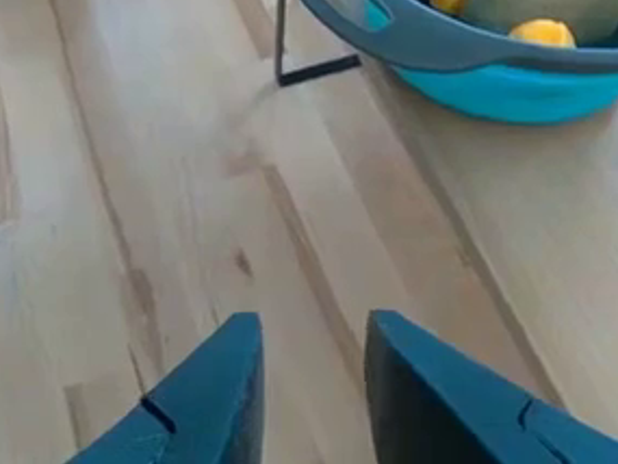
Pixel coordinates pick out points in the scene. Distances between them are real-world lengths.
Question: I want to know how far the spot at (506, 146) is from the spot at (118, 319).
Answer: About 25.4 cm.

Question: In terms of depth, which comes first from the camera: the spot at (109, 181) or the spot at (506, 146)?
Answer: The spot at (506, 146).

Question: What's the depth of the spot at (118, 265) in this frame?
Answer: About 45.6 cm.

